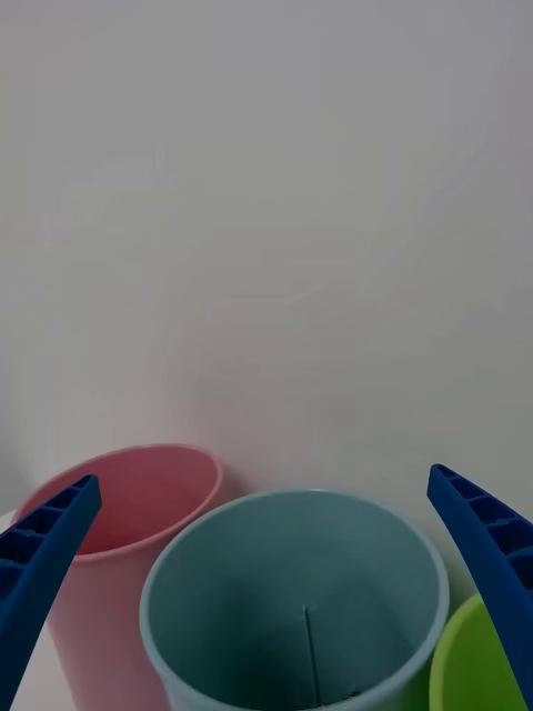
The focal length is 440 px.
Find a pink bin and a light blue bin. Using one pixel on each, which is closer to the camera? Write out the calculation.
Pink bin: at (123, 522), depth ≈ 43.6 cm
Light blue bin: at (293, 590), depth ≈ 32.7 cm
Comparison: 32.7 < 43.6
Closer to the camera: light blue bin
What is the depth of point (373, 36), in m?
0.231
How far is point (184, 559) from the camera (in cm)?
28.6
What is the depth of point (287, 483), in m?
0.372
